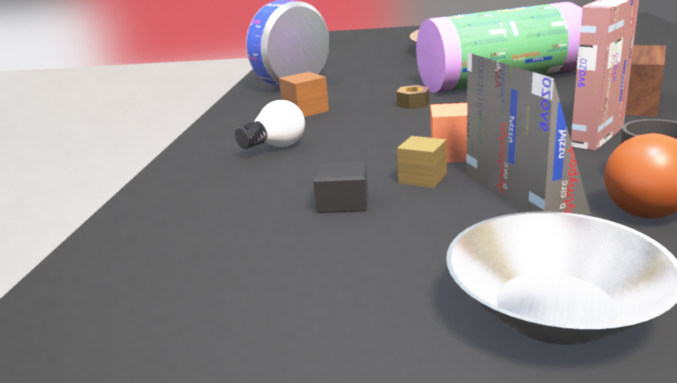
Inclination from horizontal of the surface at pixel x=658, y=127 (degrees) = 88
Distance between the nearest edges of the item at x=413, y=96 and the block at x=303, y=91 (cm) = 6.0
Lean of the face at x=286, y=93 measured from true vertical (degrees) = 0
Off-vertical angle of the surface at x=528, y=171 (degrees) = 0
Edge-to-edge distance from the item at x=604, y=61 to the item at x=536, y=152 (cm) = 5.6
